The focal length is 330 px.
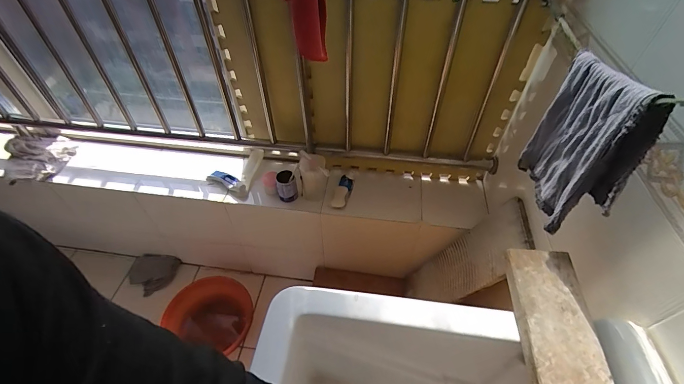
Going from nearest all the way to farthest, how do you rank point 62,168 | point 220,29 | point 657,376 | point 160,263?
point 657,376 → point 220,29 → point 62,168 → point 160,263

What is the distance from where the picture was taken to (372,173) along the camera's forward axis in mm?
1200

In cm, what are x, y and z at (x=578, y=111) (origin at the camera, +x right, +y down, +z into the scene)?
(35.2, -12.0, 49.2)

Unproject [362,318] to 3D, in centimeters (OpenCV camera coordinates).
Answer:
(3.2, 19.7, 51.4)

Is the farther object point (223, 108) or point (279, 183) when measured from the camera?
point (223, 108)

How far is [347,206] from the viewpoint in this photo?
110.8cm

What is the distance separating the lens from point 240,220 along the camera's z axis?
1.174 m

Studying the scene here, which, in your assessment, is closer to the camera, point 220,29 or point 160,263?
point 220,29

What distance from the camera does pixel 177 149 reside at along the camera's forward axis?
4.093ft

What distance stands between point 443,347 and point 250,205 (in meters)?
0.781

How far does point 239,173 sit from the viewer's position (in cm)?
124.0

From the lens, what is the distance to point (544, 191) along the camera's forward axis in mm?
559

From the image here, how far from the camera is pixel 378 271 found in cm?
130.3

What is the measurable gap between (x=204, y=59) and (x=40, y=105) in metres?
0.729

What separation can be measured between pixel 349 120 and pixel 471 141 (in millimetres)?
383

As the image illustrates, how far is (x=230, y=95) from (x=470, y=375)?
106.7 centimetres

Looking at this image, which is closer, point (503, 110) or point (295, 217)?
point (503, 110)

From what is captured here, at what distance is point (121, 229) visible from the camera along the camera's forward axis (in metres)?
1.274

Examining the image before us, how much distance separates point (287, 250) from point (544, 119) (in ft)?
3.174

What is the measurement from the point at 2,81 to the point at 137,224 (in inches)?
25.83

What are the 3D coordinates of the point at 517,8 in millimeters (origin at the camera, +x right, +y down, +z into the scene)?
(378, -394, 711)

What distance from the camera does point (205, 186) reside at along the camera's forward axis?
118.2cm

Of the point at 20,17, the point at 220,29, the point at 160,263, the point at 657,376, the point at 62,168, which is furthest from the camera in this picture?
the point at 160,263
